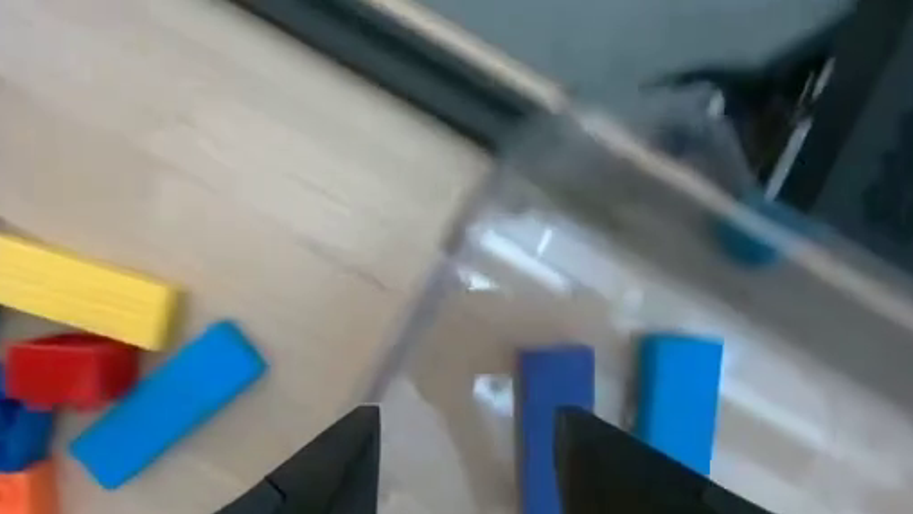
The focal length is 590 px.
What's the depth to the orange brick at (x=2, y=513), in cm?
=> 21.4 centimeters
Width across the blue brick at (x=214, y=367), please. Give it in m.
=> 0.025 meters
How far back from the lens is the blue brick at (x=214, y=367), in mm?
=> 213 millimeters
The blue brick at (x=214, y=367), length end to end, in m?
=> 0.078 meters
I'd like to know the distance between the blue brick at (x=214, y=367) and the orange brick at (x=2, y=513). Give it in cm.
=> 9.6 centimeters
